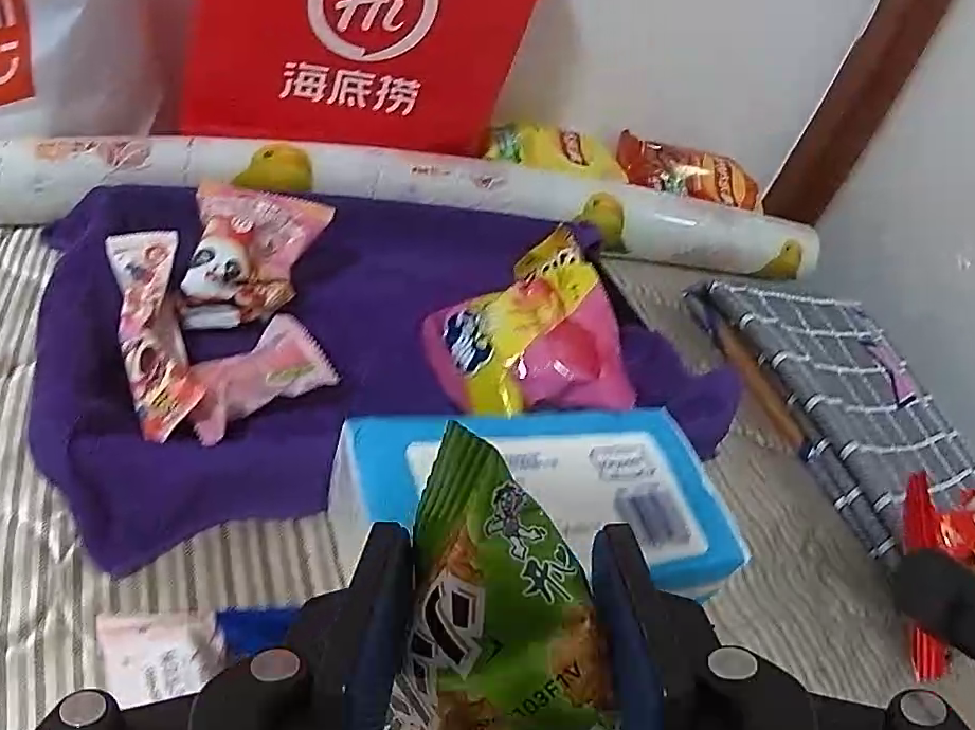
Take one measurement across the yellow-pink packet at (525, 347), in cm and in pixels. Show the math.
True size ≈ 9.6 cm
Edges: (441, 384), (613, 310)
Apparent size = sqrt((613 - 441)^2 + (384 - 310)^2) = 187 px
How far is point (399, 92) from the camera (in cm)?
42.1
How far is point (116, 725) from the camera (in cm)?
6.3
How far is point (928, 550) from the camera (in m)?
0.134
